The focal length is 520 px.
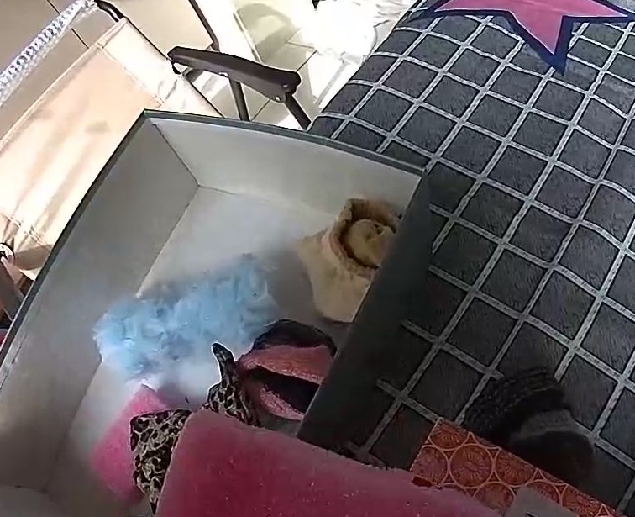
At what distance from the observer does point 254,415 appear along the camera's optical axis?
0.273 meters

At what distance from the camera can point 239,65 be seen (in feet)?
2.291

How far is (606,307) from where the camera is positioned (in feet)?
0.997

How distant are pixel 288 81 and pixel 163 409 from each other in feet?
1.549

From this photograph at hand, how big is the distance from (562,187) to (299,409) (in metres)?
0.248

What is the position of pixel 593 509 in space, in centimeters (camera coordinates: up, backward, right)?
(-7.3, -13.1, 8.8)

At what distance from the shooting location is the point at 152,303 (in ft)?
1.072

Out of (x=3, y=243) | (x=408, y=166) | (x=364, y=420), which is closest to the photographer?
(x=408, y=166)

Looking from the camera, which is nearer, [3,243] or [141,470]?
[141,470]

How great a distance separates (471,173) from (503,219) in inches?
1.83

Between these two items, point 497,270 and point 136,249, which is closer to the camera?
point 497,270

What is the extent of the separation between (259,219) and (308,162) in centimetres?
8.5

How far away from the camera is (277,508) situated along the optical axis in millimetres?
88

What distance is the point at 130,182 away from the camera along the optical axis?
1.157ft

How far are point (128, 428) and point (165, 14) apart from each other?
3.888 ft

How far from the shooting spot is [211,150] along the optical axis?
360mm

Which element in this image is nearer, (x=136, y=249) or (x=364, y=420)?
(x=364, y=420)

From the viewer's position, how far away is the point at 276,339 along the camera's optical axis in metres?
0.306

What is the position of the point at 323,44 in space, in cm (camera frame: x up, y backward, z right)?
(60.4, -136.0, 1.8)

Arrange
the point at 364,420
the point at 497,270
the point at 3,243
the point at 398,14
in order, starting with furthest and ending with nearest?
1. the point at 398,14
2. the point at 3,243
3. the point at 497,270
4. the point at 364,420

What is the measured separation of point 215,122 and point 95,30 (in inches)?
23.02

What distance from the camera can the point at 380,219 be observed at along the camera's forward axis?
30.7cm

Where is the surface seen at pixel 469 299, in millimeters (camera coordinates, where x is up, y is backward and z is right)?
(-25, -333, 100)
